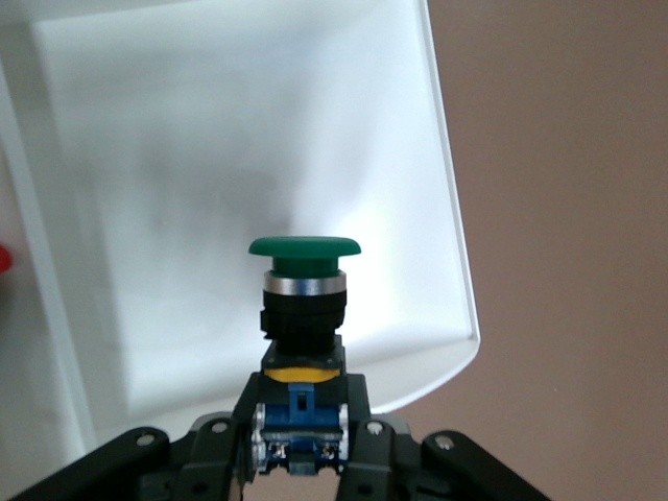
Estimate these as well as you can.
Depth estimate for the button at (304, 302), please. The camera is 0.129m from the button at (304, 302).
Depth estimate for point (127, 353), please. The camera is 0.261m from point (127, 353).
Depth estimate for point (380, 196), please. The camera is 0.274m from point (380, 196).
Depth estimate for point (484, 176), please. The camera is 0.343m from point (484, 176).
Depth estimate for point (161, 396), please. The camera is 0.265m from point (161, 396).
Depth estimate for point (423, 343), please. The camera is 0.294m from point (423, 343).
